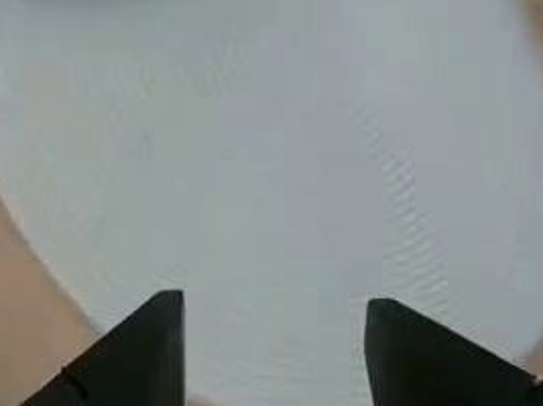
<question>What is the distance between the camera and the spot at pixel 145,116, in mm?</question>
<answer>284 millimetres</answer>
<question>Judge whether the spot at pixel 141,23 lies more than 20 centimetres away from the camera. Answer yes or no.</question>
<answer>Yes</answer>
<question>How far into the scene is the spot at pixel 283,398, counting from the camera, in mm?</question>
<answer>271 millimetres</answer>
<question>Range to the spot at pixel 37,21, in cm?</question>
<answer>27.4 centimetres</answer>
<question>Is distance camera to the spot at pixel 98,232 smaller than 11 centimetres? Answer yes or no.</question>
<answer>No</answer>
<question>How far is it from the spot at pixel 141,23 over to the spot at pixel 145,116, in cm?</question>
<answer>4.8 centimetres</answer>
